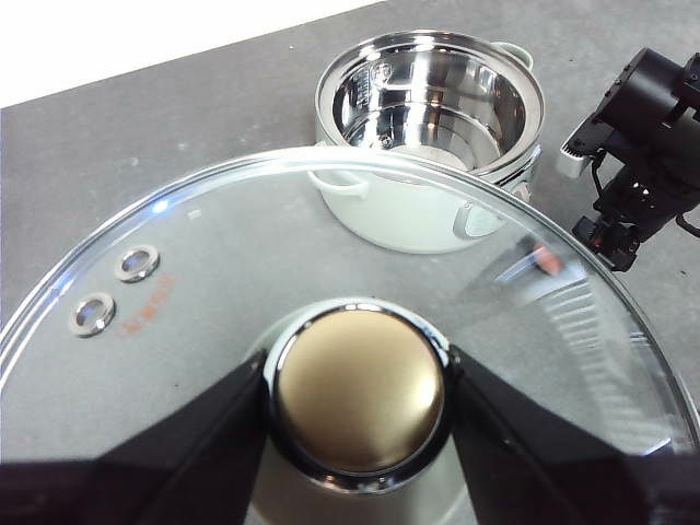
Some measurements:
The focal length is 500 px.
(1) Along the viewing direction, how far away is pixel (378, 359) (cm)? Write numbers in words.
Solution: eleven centimetres
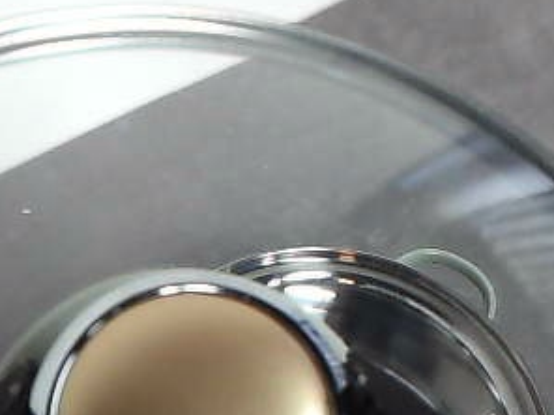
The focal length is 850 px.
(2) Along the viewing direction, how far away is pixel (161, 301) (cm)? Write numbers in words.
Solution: eleven centimetres
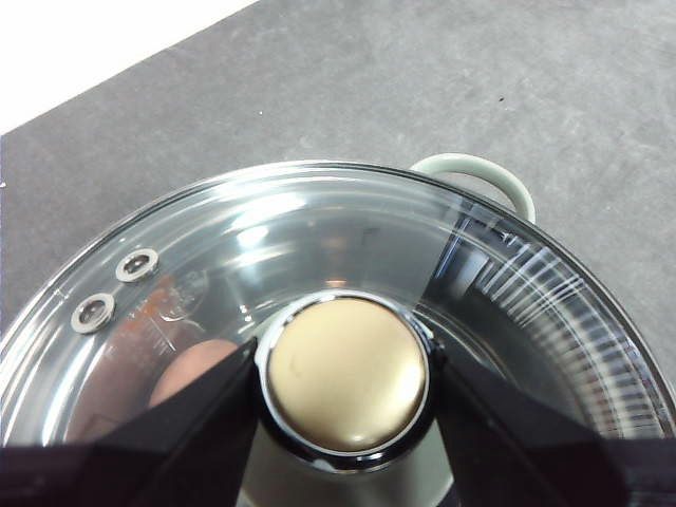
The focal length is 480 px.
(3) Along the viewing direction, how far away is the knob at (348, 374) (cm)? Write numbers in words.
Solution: ten centimetres
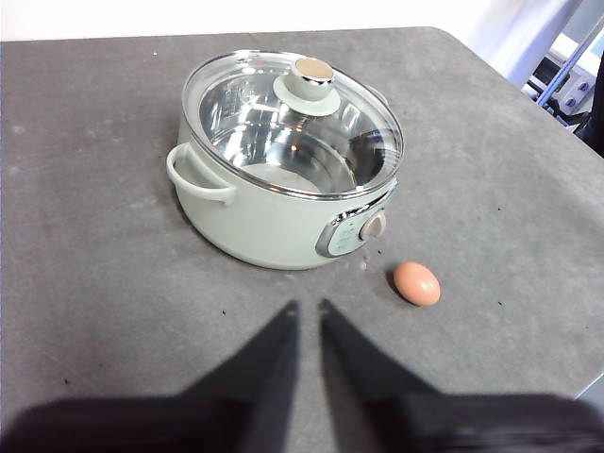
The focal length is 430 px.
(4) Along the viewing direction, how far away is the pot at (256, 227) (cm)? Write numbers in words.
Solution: forty-one centimetres
